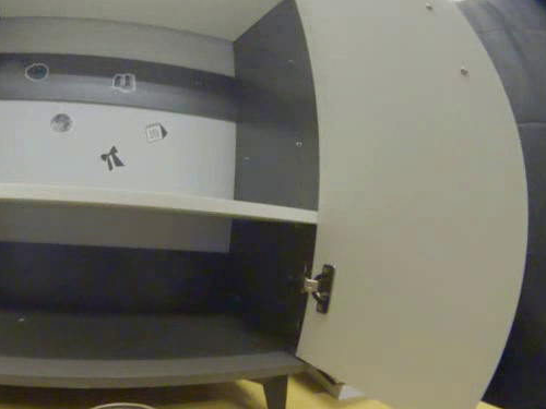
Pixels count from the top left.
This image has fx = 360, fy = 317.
Give the depth of point (x=113, y=149) relative to the camera. (Unit: centimetres)
56.6 centimeters
Tell me if point (x=368, y=106) is beyond 20 centimeters from the camera.
yes
At what distance from the camera does point (x=191, y=171) appear? (Unit: centimetres)
65.0 centimeters
